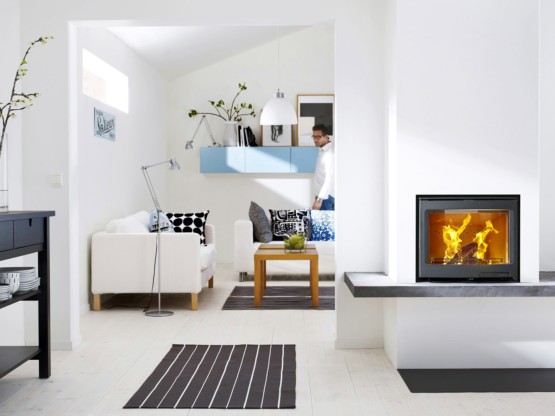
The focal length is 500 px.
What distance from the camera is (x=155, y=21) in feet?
10.5

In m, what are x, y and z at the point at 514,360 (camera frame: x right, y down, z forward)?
(1.36, 0.87, 2.86)

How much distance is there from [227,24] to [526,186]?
2072mm

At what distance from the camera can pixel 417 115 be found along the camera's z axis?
283 cm

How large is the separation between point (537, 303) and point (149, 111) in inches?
192

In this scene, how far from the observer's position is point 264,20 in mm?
3197

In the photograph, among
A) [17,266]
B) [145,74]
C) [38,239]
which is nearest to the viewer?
[38,239]

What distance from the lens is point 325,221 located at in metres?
6.16

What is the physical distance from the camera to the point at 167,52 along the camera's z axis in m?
5.94

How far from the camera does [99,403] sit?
2.43 meters

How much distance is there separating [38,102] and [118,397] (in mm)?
1903

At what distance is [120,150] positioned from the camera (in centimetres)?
520

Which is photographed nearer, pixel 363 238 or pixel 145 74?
pixel 363 238

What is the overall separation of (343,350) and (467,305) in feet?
2.79

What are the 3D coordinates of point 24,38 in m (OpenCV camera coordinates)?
(-1.59, -1.07, 3.21)

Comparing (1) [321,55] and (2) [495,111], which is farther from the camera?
(1) [321,55]

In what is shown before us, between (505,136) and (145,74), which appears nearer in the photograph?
(505,136)

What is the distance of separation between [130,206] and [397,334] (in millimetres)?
3616

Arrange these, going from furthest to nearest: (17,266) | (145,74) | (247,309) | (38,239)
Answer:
(145,74) → (247,309) → (17,266) → (38,239)

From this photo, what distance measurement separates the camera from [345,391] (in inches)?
101

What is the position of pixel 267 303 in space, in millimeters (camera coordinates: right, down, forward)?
(-88, 877, 4624)

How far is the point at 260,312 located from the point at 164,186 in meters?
3.27

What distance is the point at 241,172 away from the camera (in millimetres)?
6917
